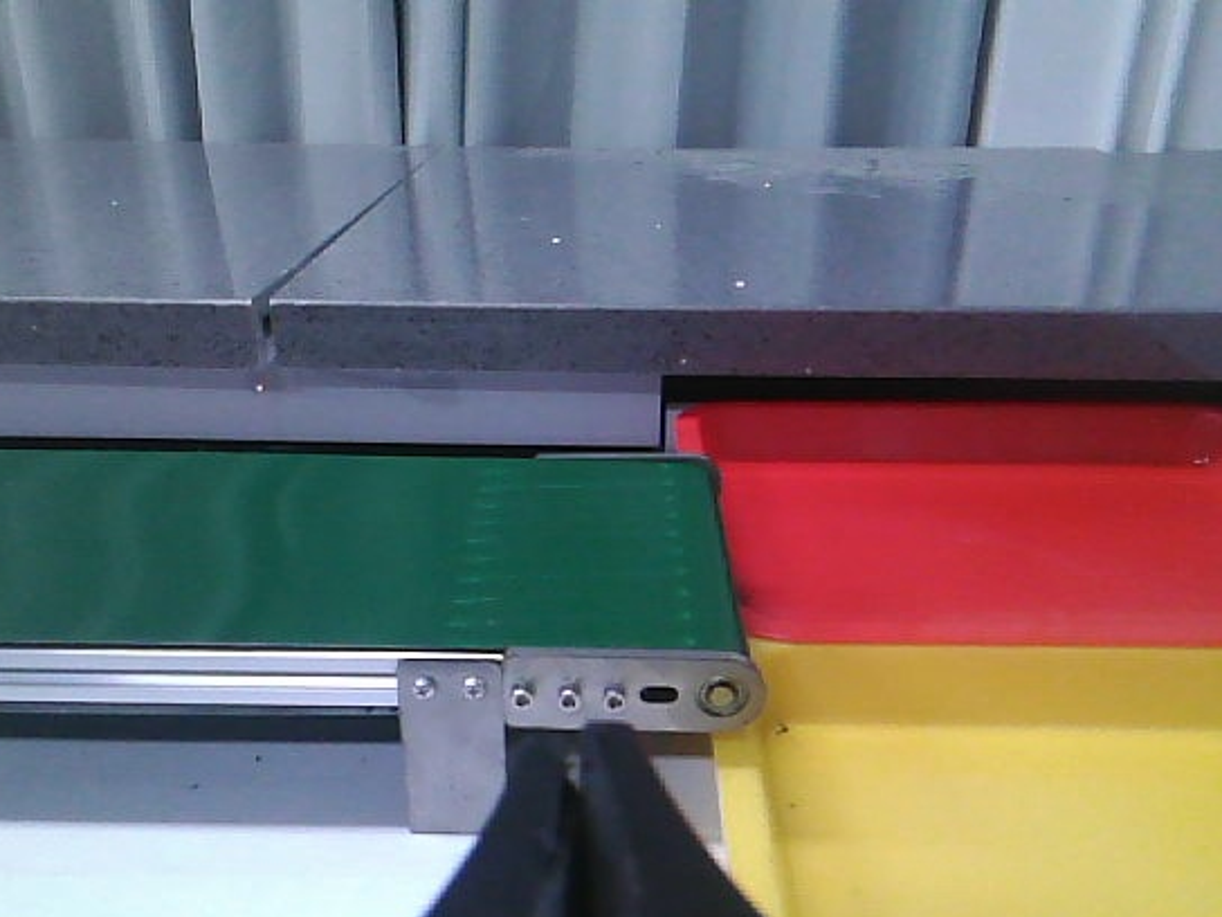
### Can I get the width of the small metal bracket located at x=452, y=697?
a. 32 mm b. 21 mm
a

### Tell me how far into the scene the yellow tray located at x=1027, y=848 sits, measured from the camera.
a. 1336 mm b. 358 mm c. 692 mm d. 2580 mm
b

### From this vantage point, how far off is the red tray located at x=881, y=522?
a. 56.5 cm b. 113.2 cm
a

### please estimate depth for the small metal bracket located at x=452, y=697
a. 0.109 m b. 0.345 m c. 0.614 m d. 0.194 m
b

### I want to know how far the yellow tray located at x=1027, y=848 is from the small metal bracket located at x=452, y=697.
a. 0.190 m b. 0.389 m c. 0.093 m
a

